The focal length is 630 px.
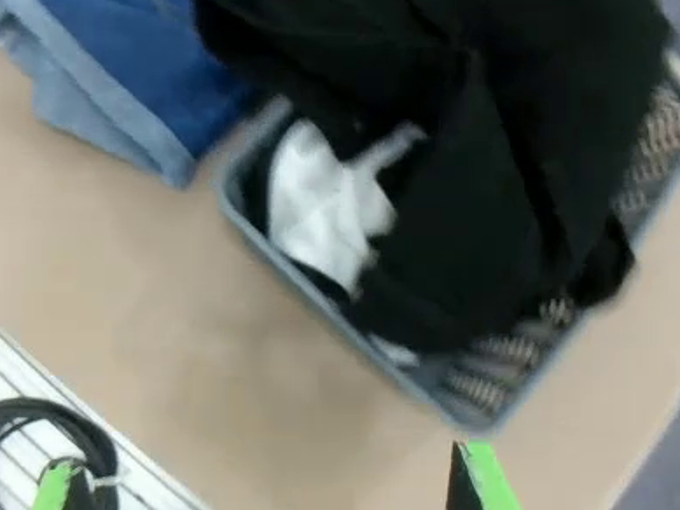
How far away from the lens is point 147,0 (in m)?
0.445

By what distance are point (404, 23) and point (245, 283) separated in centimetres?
22.2

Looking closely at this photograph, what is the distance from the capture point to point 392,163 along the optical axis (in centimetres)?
40.1

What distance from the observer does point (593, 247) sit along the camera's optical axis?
0.353 m

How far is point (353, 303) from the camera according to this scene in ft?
1.135

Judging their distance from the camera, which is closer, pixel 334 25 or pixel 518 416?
pixel 334 25

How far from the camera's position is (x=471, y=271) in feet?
1.053

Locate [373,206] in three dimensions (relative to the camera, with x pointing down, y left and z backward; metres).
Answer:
(-0.029, -0.020, -0.383)

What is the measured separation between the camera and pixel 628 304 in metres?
0.522

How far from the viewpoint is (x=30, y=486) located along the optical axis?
0.554 meters

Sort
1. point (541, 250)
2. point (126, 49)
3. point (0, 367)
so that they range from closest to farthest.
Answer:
point (541, 250) → point (126, 49) → point (0, 367)

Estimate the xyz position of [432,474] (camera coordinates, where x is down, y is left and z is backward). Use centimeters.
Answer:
(17.2, -7.5, -47.9)

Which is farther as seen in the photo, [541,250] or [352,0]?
[352,0]

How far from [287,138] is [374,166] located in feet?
0.190

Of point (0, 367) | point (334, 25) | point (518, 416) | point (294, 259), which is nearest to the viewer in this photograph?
point (334, 25)

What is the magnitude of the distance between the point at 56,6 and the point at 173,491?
45.1cm

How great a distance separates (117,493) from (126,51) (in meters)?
0.407

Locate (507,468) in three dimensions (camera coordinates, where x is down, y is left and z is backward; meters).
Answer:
(0.172, -0.139, -0.489)

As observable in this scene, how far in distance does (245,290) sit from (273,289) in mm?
21

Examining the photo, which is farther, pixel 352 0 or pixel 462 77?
pixel 352 0

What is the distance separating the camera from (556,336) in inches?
15.05

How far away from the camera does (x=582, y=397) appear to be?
50.6cm

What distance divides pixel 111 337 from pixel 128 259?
0.061m
